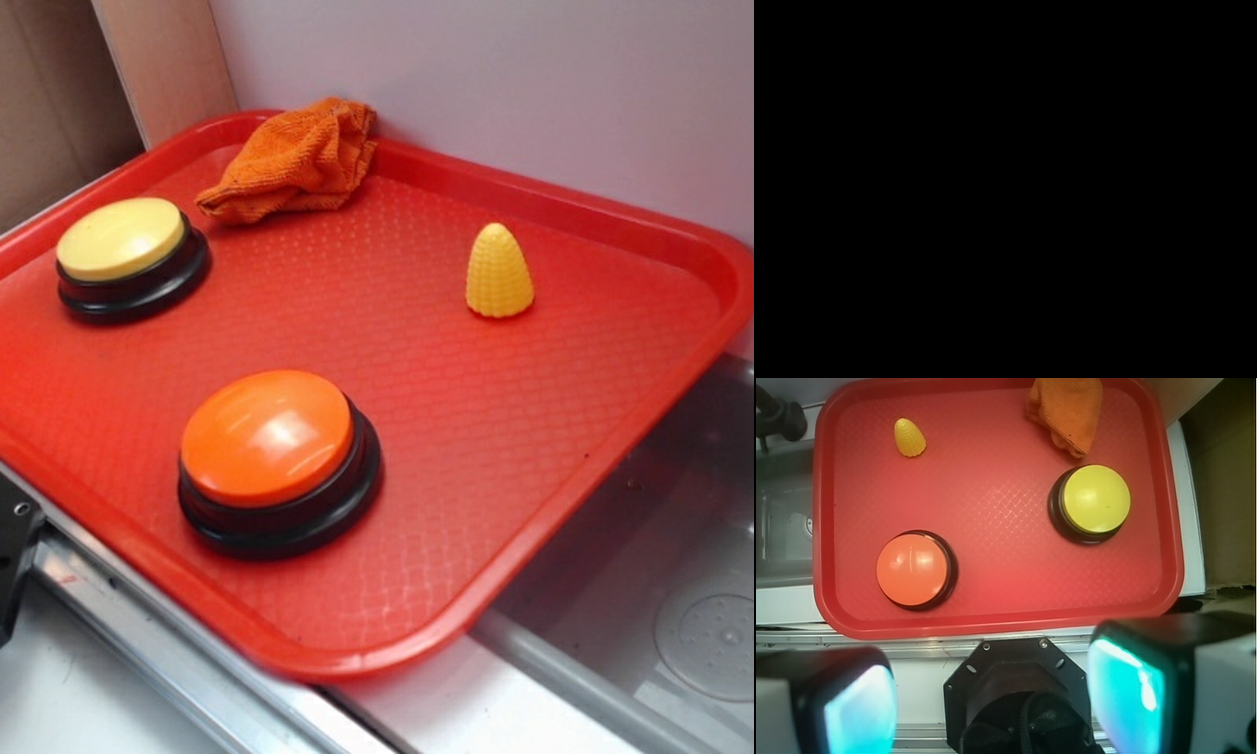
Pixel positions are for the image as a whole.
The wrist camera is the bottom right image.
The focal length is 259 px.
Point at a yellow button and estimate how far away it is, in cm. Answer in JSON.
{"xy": [1094, 502], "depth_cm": 25.4}
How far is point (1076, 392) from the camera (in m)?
0.262
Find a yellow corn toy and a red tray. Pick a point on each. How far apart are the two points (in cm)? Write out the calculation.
Yellow corn toy: at (909, 437), depth ≈ 27.5 cm
Red tray: at (991, 613), depth ≈ 28.5 cm
Gap across the image ≈ 21.1 cm
Depth gap = 28.5 - 27.5 = 1.0 cm
Straight-line distance = √(gap across the image² + depth gap²) = √(21.1² + 1.0²) = 21.1 cm
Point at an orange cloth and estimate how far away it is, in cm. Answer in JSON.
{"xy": [1065, 409], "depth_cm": 26.2}
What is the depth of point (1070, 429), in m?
0.262
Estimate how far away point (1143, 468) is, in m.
0.297
